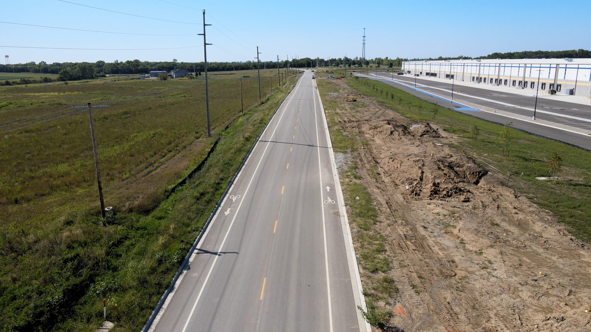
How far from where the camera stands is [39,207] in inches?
874

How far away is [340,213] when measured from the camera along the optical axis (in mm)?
22172

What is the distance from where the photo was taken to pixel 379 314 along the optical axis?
1323cm

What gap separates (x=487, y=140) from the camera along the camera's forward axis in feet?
128

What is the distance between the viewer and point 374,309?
44.1 feet

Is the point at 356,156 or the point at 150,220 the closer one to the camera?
the point at 150,220

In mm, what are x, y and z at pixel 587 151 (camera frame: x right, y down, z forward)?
(30360, -1550, 35062)

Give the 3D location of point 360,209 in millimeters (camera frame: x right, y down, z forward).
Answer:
(4250, 2886, 22109)

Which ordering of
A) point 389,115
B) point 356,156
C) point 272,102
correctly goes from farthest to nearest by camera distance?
point 272,102, point 389,115, point 356,156

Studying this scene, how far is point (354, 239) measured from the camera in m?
18.8

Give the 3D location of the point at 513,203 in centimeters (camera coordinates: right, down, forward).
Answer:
(1455, 247, 2250)

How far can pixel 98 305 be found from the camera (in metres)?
13.7

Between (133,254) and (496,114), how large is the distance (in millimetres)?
62470

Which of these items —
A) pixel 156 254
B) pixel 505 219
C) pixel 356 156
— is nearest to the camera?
pixel 156 254

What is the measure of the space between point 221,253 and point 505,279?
13.6 m

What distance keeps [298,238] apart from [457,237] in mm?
8882

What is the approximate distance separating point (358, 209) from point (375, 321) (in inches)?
396

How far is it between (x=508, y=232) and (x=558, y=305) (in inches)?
247

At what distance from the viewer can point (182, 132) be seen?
45094 mm

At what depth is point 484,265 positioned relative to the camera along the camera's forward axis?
16.2 m

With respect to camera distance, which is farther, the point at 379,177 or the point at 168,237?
the point at 379,177

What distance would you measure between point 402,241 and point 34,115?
57.6 metres

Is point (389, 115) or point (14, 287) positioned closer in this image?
point (14, 287)
